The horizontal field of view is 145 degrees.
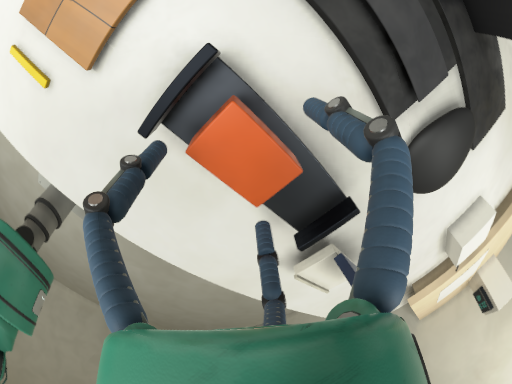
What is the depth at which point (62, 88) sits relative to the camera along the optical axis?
6.18 inches

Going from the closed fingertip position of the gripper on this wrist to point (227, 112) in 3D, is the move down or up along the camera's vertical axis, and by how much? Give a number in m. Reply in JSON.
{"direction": "up", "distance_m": 0.038}

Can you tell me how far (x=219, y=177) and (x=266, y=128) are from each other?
0.060 meters

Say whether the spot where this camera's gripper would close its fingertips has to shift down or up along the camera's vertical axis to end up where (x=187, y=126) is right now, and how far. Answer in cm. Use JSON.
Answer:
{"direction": "up", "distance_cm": 4.5}

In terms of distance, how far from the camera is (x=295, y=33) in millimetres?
167

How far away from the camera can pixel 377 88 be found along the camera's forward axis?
0.188 meters

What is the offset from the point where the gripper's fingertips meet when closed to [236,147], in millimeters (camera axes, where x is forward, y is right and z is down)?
(-3, -6, -14)

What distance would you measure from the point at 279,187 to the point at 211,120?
0.087 meters

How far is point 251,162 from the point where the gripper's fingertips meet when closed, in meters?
0.009

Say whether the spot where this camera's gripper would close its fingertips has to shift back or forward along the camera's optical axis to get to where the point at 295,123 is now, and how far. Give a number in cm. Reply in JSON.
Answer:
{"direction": "forward", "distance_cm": 6.5}

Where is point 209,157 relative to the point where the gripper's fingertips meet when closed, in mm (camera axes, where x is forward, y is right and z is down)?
(0, -29, -7)

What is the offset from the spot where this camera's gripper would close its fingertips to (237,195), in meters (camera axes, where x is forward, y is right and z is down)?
(0.121, -0.016, 0.027)

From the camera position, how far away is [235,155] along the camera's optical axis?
0.166 meters

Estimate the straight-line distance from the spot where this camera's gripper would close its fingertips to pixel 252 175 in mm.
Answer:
17

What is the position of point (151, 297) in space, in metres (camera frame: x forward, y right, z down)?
(2.059, -1.312, 1.325)

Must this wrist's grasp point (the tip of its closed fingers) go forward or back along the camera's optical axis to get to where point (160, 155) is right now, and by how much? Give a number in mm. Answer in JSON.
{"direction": "back", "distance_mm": 30}

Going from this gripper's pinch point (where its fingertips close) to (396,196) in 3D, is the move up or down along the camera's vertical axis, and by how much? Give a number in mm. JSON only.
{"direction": "down", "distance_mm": 23}

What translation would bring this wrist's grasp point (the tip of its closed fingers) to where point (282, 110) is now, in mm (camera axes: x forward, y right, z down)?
(55, 41, -73)

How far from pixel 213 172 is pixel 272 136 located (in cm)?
6.0

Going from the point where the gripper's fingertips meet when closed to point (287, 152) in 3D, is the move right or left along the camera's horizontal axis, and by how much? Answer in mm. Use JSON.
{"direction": "right", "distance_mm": 38}
